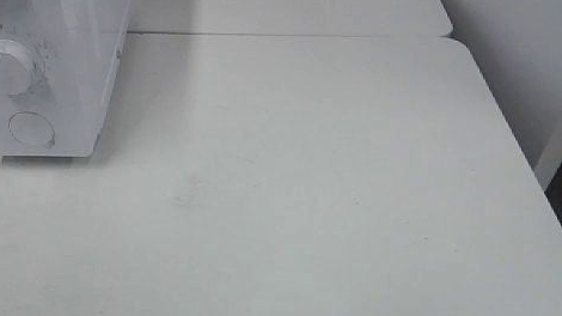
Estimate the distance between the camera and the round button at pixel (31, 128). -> 49.8 cm.
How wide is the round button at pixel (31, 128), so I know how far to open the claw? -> 3.6 cm.
